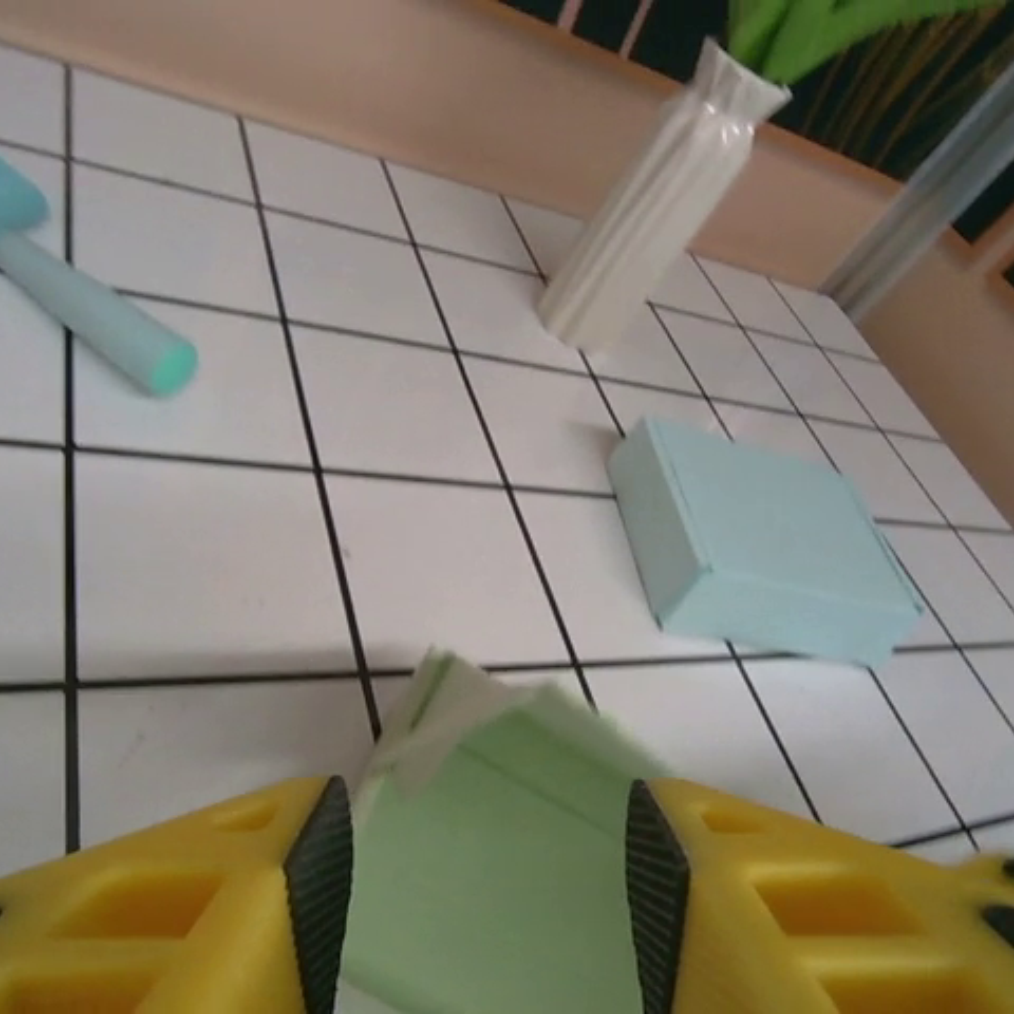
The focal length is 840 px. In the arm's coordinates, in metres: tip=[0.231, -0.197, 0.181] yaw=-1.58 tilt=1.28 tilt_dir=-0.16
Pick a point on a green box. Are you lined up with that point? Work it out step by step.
Green box: pixel (524, 782)
Going straight down, the gripper lands: below the picture
Error right in the picture ≈ 0.099 m
Error up in the picture ≈ 0.100 m
Picture right, in the arm's axes = (cos(yaw), sin(yaw)) = (cos(-1.58), sin(-1.58)) = (-0.009, -1.000)
Picture up, in the arm's axes = (-sin(yaw), cos(yaw)) = (1.000, -0.009)
Move = error right × picture right + error up × picture up = 0.099 × (-0.009, -1.000) + 0.100 × (1.000, -0.009) = (0.099, -0.100) m
Target = tip + move = (0.231, -0.197) + (0.099, -0.100) = (0.330, -0.297) m
Length of the move = √(0.099² + (-0.100)²) = 0.141 m
Lined up (within 0.02 m)? 0.141 ≥ 0.02, so no
